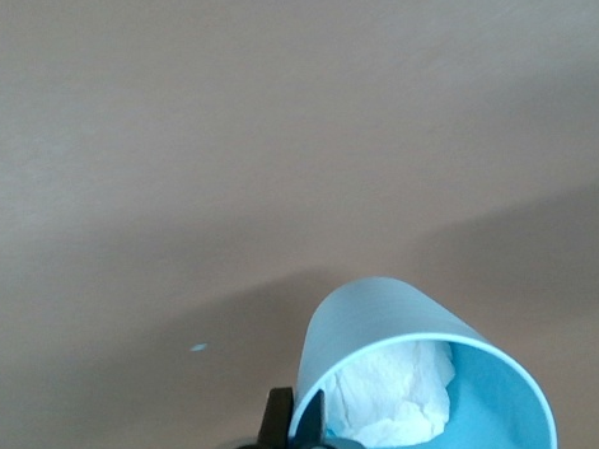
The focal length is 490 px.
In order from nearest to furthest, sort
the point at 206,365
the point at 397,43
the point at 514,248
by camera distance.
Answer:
the point at 397,43 < the point at 514,248 < the point at 206,365

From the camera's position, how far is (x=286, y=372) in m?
0.317

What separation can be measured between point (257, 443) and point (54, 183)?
0.234 meters

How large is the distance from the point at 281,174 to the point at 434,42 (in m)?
0.115

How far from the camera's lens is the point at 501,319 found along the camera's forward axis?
305mm

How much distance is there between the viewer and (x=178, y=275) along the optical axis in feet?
1.007

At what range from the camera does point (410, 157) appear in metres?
0.287

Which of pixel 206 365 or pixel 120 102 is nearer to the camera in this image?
pixel 120 102

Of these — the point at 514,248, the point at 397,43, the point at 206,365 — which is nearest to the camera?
the point at 397,43

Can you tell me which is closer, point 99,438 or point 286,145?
point 286,145

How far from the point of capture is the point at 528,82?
276mm

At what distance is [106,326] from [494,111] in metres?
0.270

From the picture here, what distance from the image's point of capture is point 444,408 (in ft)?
0.591

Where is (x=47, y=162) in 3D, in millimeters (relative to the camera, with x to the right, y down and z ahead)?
(-147, -36, 296)

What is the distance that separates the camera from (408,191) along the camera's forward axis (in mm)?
291

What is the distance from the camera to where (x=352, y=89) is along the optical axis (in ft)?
0.922

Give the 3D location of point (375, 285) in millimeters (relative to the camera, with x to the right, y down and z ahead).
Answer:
(33, 27, 213)

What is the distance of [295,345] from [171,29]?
201 mm

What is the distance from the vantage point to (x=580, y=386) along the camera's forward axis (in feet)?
1.023

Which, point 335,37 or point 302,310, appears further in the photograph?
point 302,310

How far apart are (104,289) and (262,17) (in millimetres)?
187

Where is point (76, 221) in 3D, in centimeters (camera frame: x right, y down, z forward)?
(-13.3, -0.1, 30.2)

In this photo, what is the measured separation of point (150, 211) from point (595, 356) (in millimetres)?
298
